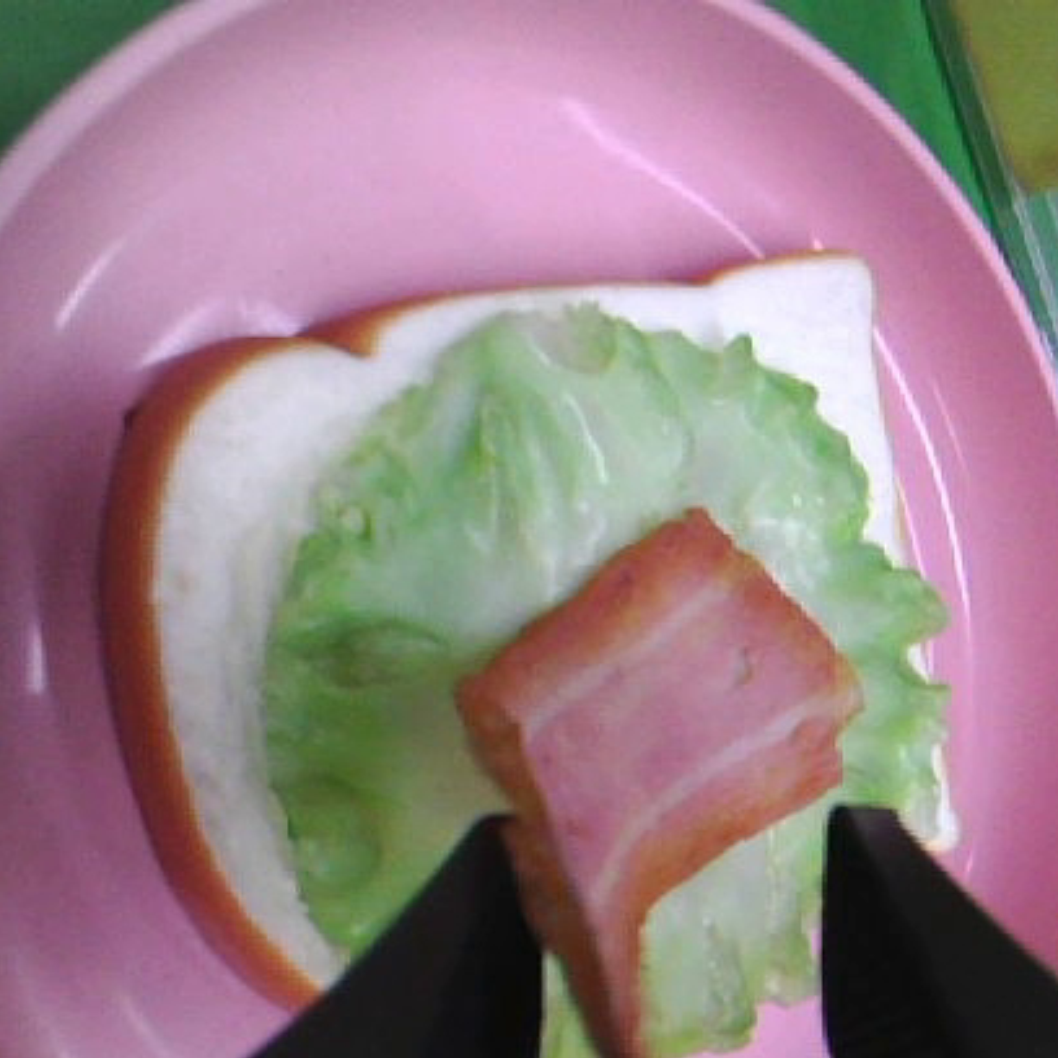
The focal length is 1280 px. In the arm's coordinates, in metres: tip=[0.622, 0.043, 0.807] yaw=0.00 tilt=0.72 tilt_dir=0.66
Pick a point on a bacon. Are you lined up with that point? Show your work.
Bacon: pixel (667, 714)
Going straight down, the gripper lands at: (437, 828)
Gap right in the picture ≈ 0.027 m
Gap up in the picture ≈ 0.014 m
Picture right, in the arm's axes = (cos(yaw), sin(yaw)) = (cos(0.00), sin(0.00)) = (1.000, 0.000)
Picture up, in the arm's axes = (-sin(yaw), cos(yaw)) = (0.000, 1.000)
Move = gap right * picture right + gap up * picture up = 0.027 * (1.000, 0.000) + 0.014 * (0.000, 1.000) = (0.027, 0.014) m
Target = tip + move = (0.622, 0.043) + (0.027, 0.014) = (0.649, 0.057) m
Distance to move = sqrt(0.027^2 + 0.014^2) = 0.030 m
Lined up (within 0.02 m)? 0.030 >= 0.02, so no
